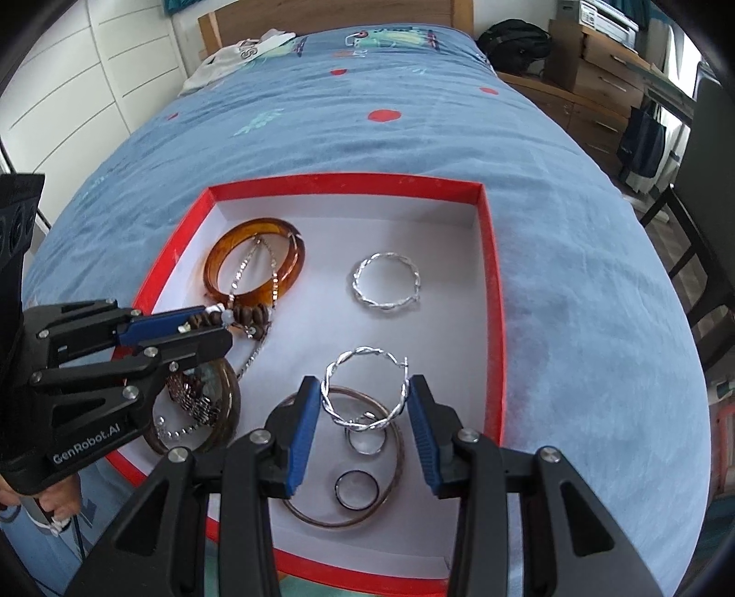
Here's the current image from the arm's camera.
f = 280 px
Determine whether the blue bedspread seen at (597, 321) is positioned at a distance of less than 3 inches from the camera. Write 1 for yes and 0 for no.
0
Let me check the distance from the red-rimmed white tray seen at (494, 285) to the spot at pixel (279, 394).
around 4.6 inches
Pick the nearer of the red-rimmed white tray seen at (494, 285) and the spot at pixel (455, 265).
the red-rimmed white tray seen at (494, 285)
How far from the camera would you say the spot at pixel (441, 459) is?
around 2.8 inches
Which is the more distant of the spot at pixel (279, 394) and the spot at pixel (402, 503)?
the spot at pixel (279, 394)
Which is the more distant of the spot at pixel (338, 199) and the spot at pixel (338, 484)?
the spot at pixel (338, 199)
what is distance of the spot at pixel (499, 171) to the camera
around 8.2 inches
